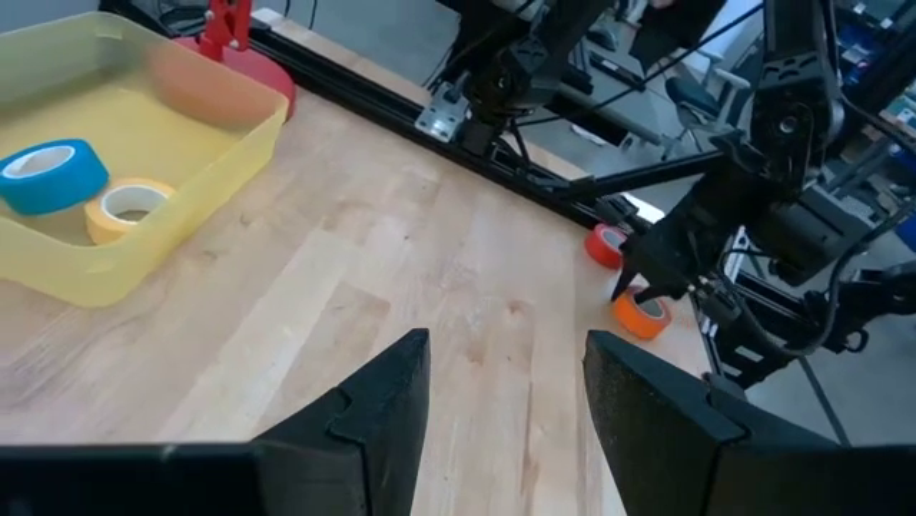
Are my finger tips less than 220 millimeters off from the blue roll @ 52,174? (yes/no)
No.
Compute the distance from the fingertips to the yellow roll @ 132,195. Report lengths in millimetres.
359 millimeters.
